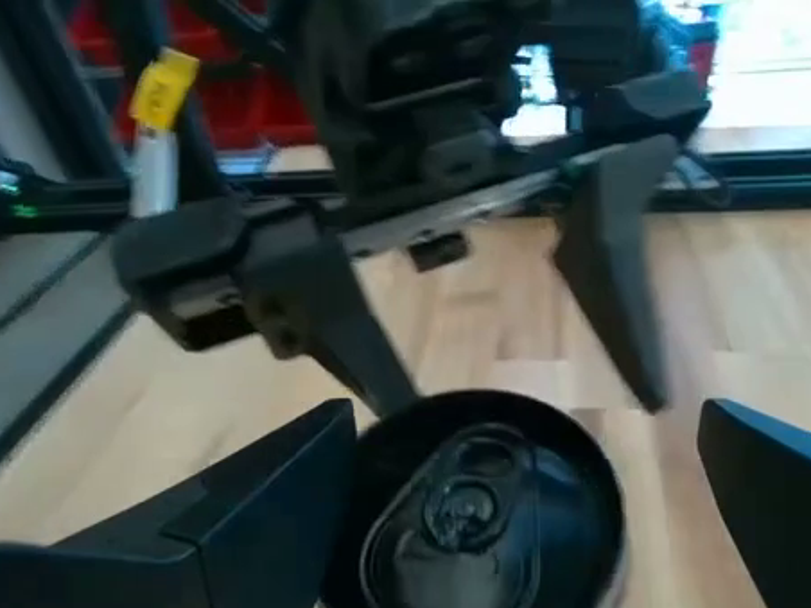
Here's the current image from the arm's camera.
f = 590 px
(1) Relative to where the hand is now, is the pull-tab lid seen at x=472, y=517 left or right?
Solution: Left.
(2) Tell me whether the pull-tab lid seen at x=472, y=517 is above or below the gripper axis in the wrist view, and how far. (in cm) A rough figure will do.
Solution: Down: 3 centimetres.
